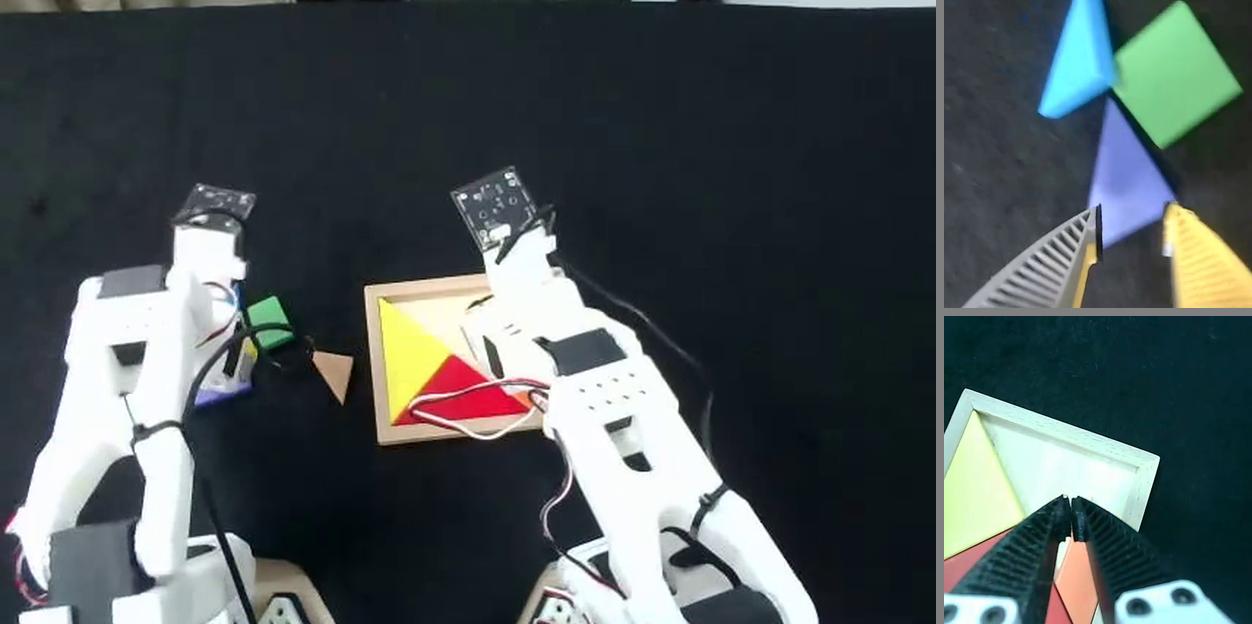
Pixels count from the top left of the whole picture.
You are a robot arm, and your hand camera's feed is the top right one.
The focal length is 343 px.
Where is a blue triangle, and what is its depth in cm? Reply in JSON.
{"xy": [1077, 57], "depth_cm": 11.4}
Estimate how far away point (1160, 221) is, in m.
0.150
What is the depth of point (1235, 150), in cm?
13.8
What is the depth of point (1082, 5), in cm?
11.3
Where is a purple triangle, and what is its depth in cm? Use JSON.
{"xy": [1126, 178], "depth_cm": 13.3}
